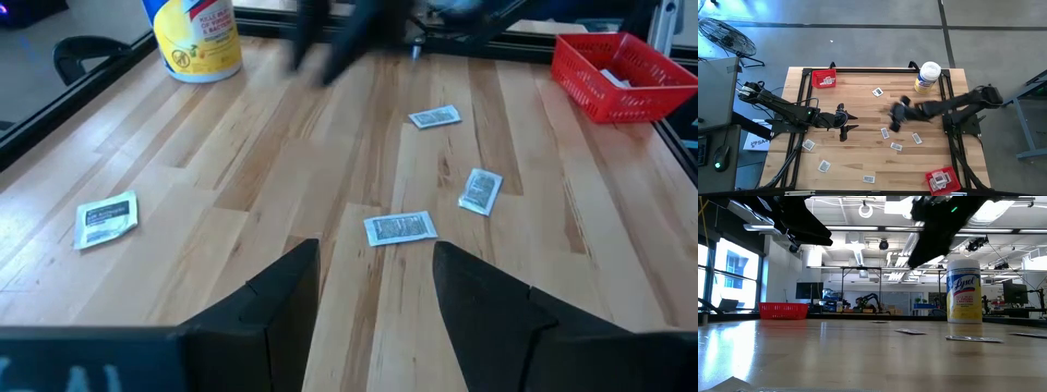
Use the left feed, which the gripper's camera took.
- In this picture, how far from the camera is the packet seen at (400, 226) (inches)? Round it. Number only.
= 13
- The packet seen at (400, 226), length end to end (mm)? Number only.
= 62
